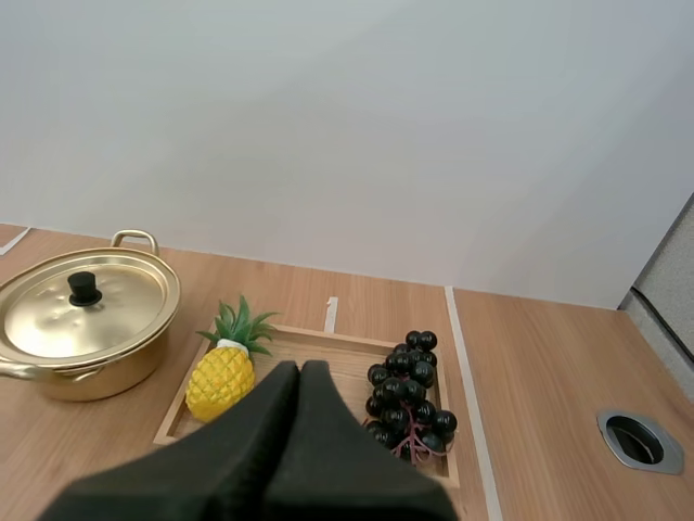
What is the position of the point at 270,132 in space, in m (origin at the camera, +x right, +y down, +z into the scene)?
(-0.095, -0.155, 0.501)

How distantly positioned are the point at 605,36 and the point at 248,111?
0.384 m

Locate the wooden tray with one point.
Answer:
(325,355)

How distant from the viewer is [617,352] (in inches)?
21.64

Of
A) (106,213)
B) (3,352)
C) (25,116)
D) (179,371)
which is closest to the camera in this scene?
(3,352)

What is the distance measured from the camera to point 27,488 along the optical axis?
334mm

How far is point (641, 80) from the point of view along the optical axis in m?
0.444

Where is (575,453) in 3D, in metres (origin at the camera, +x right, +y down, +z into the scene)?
(0.227, 0.191, 0.421)

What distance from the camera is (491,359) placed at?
512mm

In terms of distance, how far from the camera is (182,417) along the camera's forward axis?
39.0 cm

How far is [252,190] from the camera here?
0.550m

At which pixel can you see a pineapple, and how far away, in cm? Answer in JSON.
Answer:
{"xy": [219, 383], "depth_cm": 36.0}

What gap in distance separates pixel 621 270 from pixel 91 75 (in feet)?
2.371

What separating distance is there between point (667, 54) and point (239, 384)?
1.748 feet

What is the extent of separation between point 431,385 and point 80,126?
0.518 m

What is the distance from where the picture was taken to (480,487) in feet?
1.246

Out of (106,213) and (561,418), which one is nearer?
(561,418)

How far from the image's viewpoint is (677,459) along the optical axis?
1.408 feet
